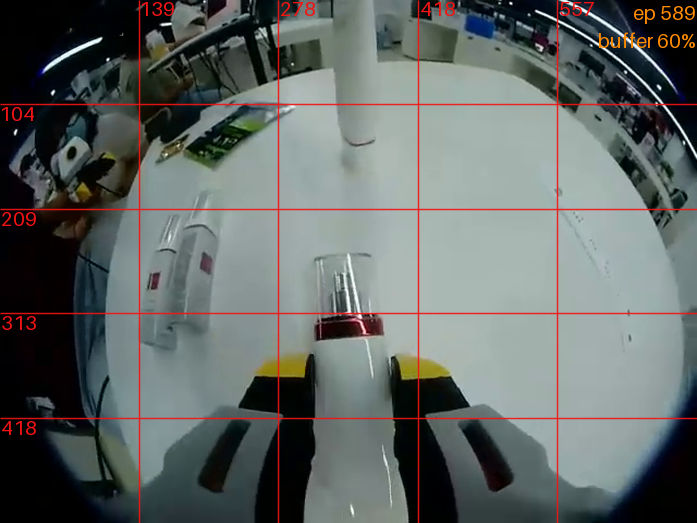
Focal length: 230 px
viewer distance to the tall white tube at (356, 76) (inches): 5.1
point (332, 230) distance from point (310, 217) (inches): 0.9
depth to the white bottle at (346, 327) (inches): 4.3
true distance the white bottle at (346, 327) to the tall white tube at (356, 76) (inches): 6.5
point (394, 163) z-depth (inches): 8.7
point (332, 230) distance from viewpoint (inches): 7.3
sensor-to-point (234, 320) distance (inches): 6.0
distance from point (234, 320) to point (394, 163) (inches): 8.1
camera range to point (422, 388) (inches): 3.0
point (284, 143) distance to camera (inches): 9.7
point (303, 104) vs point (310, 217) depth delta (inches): 4.1
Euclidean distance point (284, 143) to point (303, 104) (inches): 4.4
